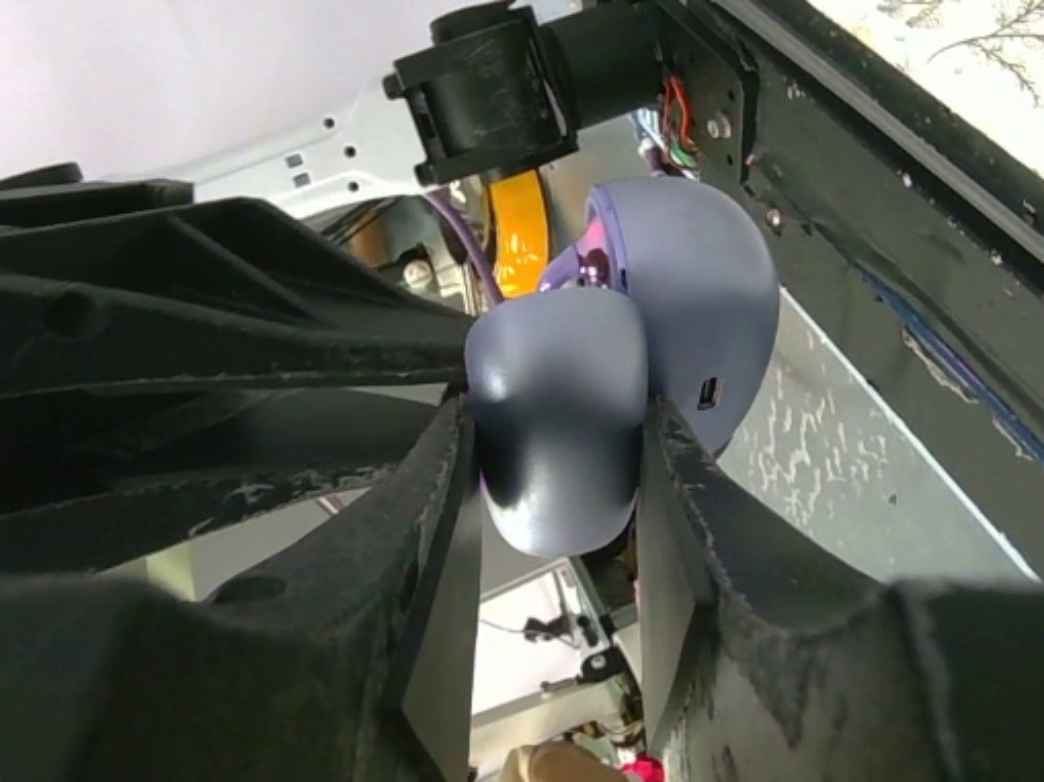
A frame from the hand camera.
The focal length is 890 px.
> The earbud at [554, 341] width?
Approximately 0.023 m
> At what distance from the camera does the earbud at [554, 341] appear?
Approximately 0.120 m
